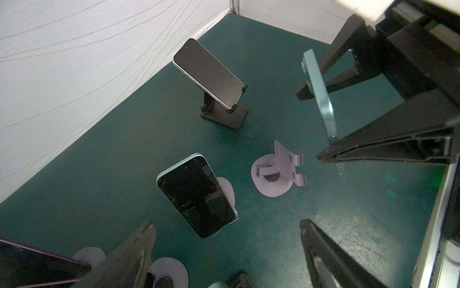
the black stand at x=222, y=118 from gripper fingertips: 0.335 m.
